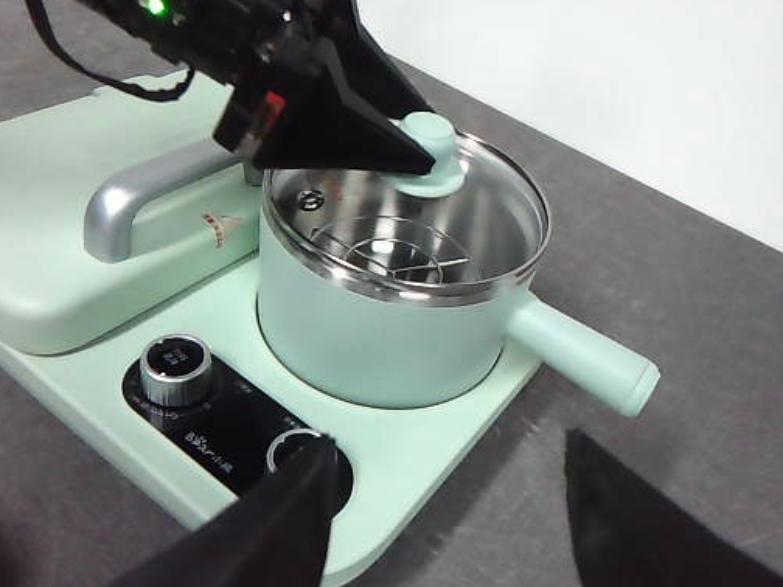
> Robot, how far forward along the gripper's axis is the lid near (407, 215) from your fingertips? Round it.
approximately 31 cm
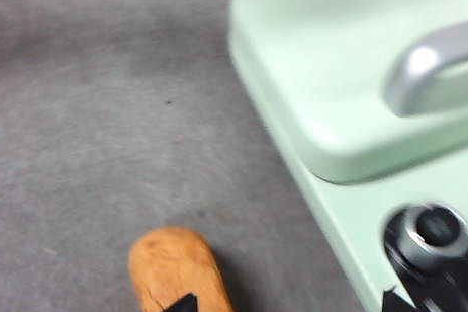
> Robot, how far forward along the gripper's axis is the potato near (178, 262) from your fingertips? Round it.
approximately 12 cm
